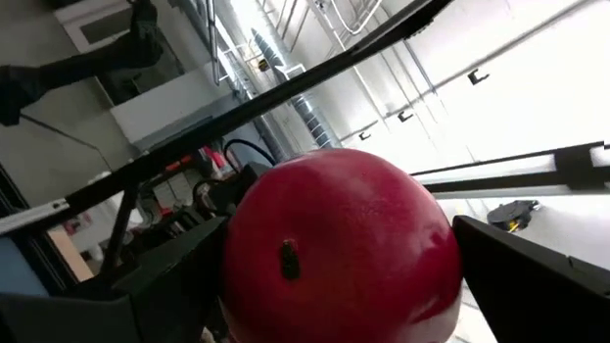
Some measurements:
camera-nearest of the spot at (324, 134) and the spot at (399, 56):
the spot at (399, 56)
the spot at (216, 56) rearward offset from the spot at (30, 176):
265 cm
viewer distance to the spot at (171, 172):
257 cm
